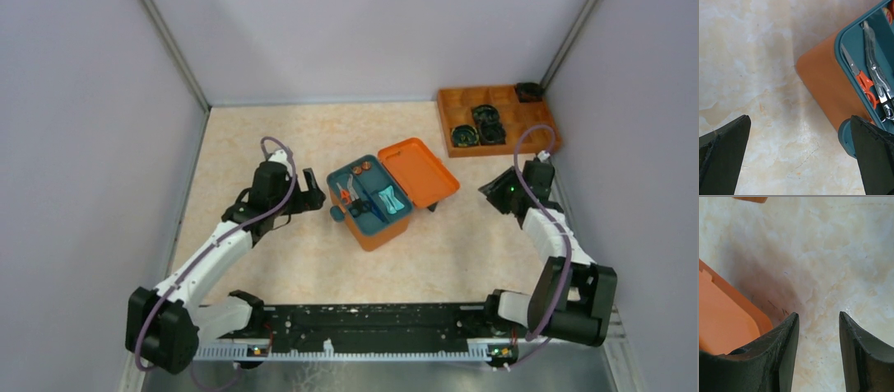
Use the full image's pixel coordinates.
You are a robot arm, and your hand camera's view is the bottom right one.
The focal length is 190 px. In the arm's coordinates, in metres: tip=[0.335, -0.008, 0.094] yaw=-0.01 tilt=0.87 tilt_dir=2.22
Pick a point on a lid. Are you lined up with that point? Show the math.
Lid: pixel (707, 311)
Where the gripper would land if lowered vertically: (860, 296)
Offset right in the picture ≈ -0.195 m
Offset up in the picture ≈ -0.035 m
Picture right, in the arm's axes = (cos(yaw), sin(yaw)) = (cos(-0.01), sin(-0.01)) = (1.000, -0.010)
Picture up, in the arm's axes = (-sin(yaw), cos(yaw)) = (0.010, 1.000)
Move = offset right · picture right + offset up · picture up = -0.195 · (1.000, -0.010) + (-0.035) · (0.010, 1.000) = (-0.195, -0.033) m
Target = tip + move = (0.335, -0.008) + (-0.195, -0.033) = (0.140, -0.041) m
Length of the move = √((-0.195)² + (-0.033)²) = 0.198 m
Lined up (within 0.02 m)? 0.198 ≥ 0.02, so no
